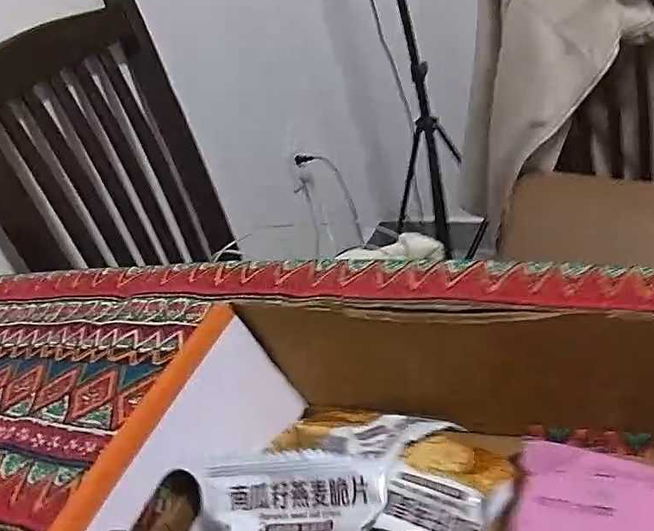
the depth at point (238, 214)? Report lengths in metres. Format: JSON
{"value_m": 1.24}
How far apart are point (370, 20) and point (299, 46) in real space, point to point? Report lengths in metres. Format: JSON
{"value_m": 0.23}
If I'm looking through this camera, how far away is point (519, 84)? Report lengths in metres. Format: JSON
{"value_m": 0.91}
checking depth order, point (299, 46) or point (36, 373) nearer the camera? Format: JSON
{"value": "point (36, 373)"}
